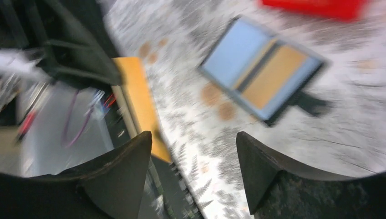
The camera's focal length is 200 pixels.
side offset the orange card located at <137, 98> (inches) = left by 1.7
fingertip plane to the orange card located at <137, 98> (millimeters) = 22
